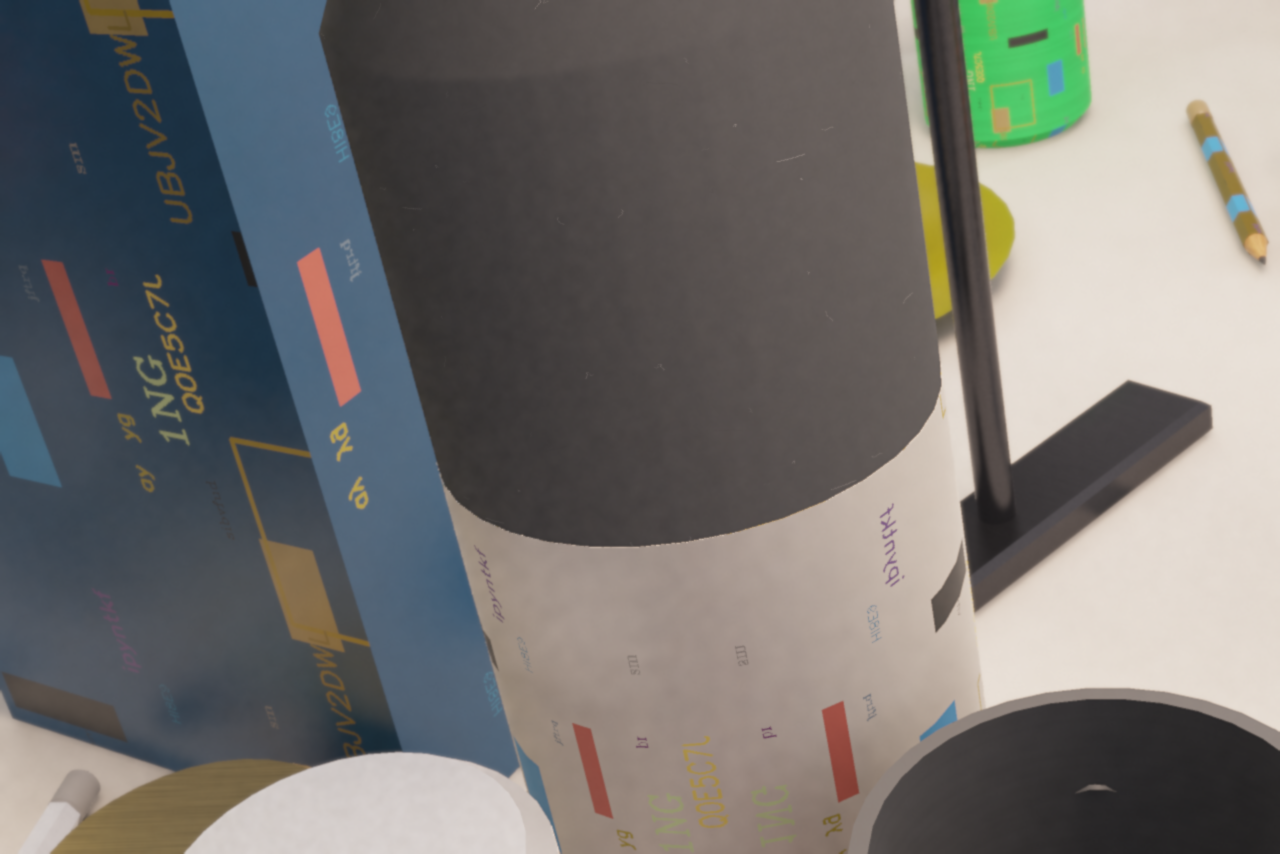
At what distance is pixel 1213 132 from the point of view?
761 millimetres

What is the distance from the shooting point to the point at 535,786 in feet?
1.19

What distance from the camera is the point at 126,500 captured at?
0.49m

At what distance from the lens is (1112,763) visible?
0.33 m

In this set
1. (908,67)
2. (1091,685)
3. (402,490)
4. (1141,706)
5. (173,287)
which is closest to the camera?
(1141,706)

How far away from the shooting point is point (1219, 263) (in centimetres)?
68.7

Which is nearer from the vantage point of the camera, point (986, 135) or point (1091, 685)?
point (1091, 685)

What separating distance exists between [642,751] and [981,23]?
50.6 cm

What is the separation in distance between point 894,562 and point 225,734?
25.1cm

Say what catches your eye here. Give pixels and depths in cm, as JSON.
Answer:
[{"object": "pencil", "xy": [1228, 180], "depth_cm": 72.2}]

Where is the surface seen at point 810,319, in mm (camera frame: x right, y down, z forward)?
(25, -16, 298)

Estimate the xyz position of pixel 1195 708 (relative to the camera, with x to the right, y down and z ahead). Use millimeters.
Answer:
(87, 44, 318)

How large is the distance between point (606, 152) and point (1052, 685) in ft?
0.90

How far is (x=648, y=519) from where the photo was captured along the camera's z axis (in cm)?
30.8

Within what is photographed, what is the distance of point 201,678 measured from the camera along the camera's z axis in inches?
20.18

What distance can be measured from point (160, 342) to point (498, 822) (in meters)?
0.18

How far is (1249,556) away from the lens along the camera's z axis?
1.773 feet

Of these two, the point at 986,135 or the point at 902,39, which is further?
the point at 902,39
